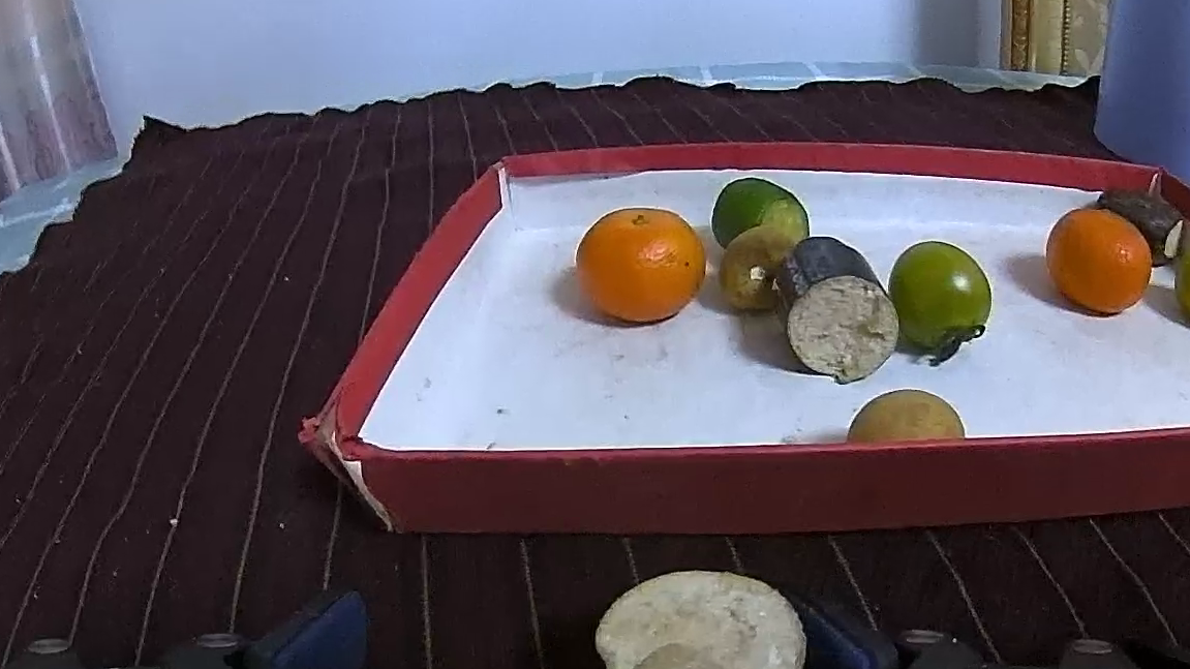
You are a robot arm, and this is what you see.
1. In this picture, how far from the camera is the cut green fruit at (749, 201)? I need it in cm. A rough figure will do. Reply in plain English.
The distance from the camera to the cut green fruit at (749, 201) is 27 cm.
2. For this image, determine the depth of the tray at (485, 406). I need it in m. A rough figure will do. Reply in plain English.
The tray at (485, 406) has a depth from the camera of 0.23 m.
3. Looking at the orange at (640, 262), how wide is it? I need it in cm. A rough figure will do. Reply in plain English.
The orange at (640, 262) has a width of 4 cm.
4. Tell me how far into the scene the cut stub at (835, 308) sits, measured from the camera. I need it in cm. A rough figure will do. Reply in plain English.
The camera is separated from the cut stub at (835, 308) by 21 cm.
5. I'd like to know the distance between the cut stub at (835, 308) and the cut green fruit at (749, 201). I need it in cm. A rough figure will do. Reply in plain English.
A string stretched from the cut stub at (835, 308) to the cut green fruit at (749, 201) would measure 7 cm.
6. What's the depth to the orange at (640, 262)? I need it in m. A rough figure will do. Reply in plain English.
Along the camera's viewing axis, the orange at (640, 262) is 0.24 m out.
